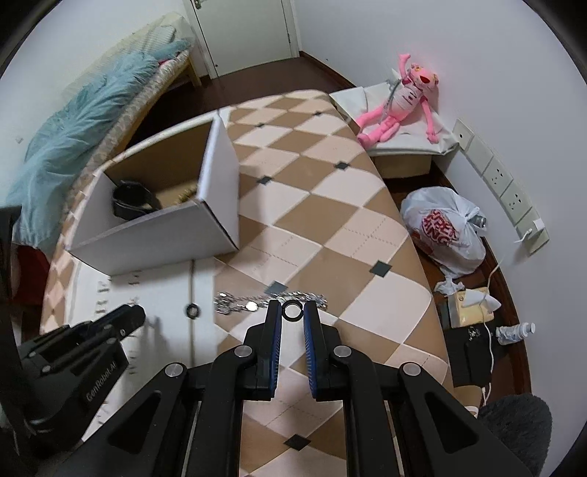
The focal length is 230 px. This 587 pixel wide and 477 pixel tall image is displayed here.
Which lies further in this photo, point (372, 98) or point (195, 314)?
point (372, 98)

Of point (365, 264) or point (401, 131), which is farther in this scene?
point (401, 131)

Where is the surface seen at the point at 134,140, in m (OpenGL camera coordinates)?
(-1.223, 0.854, -1.299)

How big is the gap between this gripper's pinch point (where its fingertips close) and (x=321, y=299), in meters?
0.040

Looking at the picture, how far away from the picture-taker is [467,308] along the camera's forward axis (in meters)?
0.433

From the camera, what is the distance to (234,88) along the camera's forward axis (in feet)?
4.659

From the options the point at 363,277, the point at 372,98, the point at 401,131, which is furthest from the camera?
the point at 372,98

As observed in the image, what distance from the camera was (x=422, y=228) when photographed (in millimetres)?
521

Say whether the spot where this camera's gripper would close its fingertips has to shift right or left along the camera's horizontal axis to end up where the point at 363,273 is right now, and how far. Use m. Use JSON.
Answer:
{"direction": "right", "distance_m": 0.054}

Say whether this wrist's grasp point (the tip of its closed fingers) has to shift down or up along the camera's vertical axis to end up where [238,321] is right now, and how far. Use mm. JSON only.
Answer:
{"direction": "down", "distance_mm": 19}

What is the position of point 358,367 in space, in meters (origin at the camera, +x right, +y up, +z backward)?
(0.022, -0.039, -0.065)

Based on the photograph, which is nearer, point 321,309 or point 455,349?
point 321,309

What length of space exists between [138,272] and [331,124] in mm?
293

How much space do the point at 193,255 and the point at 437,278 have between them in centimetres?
64.1

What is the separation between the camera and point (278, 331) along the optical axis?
95mm

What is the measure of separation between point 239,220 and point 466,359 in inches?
25.47

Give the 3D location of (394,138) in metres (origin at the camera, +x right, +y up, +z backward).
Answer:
(0.322, 0.346, -0.593)

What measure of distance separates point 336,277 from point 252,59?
7.983ft

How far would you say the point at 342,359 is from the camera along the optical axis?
0.070 m

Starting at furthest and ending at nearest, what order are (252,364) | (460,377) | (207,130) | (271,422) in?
1. (460,377)
2. (207,130)
3. (271,422)
4. (252,364)

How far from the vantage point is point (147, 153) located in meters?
0.203

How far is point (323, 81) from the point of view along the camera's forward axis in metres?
1.272

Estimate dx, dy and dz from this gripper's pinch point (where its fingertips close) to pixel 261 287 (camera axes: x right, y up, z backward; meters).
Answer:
(-0.025, 0.007, -0.046)

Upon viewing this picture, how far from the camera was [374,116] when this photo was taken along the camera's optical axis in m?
0.632

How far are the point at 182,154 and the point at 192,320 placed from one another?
17.7cm

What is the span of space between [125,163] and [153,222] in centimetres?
14.6

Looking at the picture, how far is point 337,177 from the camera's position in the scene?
217 mm
